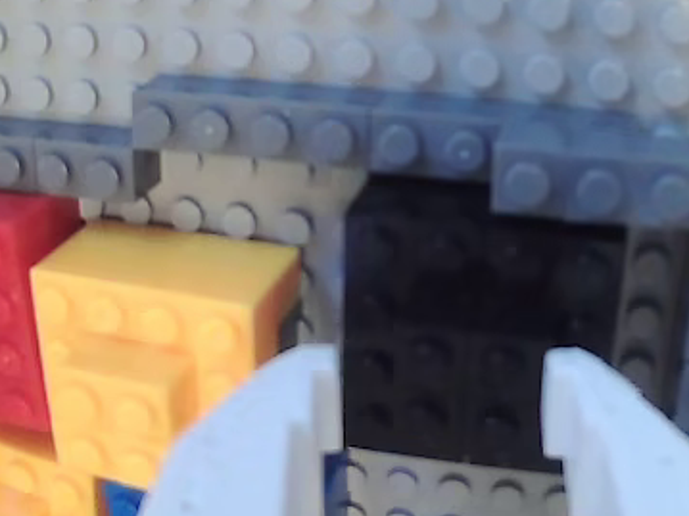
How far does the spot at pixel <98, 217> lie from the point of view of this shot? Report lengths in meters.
0.152m

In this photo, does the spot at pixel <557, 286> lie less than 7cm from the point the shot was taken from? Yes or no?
No

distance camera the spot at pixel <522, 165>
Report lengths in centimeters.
11.1cm

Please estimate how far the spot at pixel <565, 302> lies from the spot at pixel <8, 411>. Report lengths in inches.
3.2in

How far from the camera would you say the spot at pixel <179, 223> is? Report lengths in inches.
5.8in

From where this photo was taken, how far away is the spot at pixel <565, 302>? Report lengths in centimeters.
11.7cm

